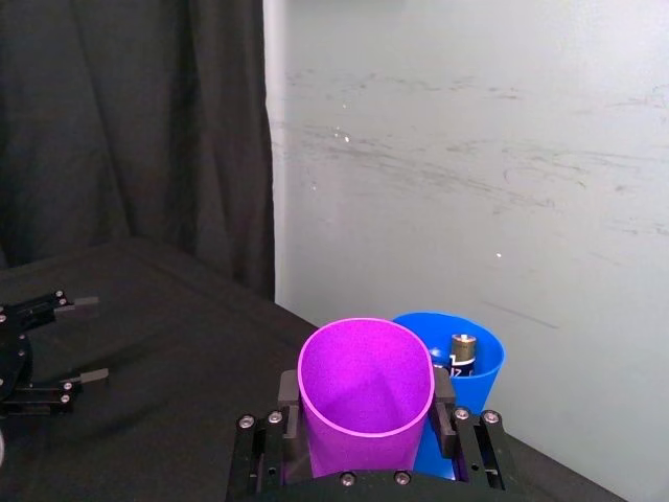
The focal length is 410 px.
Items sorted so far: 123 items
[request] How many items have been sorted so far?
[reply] So far, 123 items have been sorted.
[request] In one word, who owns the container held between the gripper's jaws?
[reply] Unknown
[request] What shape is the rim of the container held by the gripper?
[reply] The rim is round.
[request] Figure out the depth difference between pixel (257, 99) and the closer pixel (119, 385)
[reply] Around 0.406 m.
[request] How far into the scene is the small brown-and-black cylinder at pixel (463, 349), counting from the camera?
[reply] Around 0.226 m.
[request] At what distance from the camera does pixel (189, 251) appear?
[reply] Around 0.903 m.
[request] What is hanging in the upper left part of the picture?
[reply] A dark curtain is hanging there.
